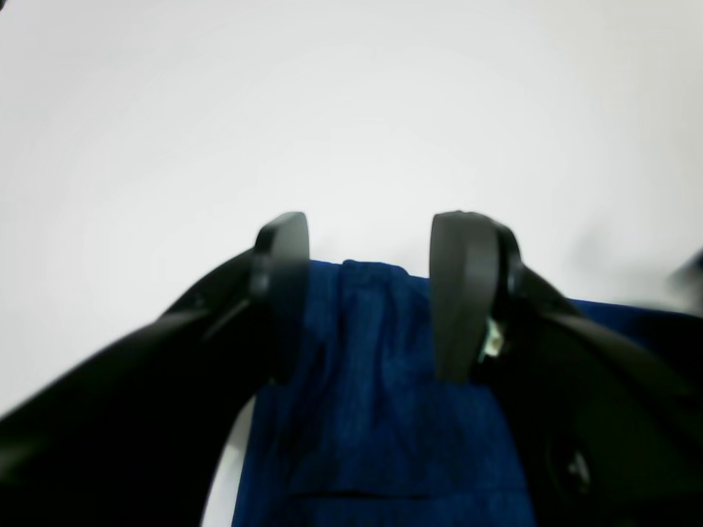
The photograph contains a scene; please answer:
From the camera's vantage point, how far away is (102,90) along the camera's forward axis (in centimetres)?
20.5

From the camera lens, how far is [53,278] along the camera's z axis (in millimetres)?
173

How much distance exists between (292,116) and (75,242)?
12.2 cm

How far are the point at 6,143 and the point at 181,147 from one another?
0.070 meters

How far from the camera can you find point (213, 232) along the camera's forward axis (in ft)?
0.642

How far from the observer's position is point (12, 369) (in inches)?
6.23

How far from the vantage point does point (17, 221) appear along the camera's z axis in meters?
0.176

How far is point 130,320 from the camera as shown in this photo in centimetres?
17.4

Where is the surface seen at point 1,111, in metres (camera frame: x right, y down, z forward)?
(-0.155, -0.068, 0.189)

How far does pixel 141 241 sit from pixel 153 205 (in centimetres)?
1.9

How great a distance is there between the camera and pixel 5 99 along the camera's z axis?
0.628 ft

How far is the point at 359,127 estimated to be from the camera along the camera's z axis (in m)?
0.237

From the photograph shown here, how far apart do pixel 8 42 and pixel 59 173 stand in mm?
75

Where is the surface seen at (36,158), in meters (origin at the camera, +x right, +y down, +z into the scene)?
(-0.138, -0.046, 0.187)

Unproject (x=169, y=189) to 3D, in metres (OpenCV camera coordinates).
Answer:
(-0.086, -0.035, 0.198)

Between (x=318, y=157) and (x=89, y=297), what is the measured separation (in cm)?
12.6

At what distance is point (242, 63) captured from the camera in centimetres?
23.2

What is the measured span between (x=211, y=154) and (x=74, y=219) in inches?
2.63
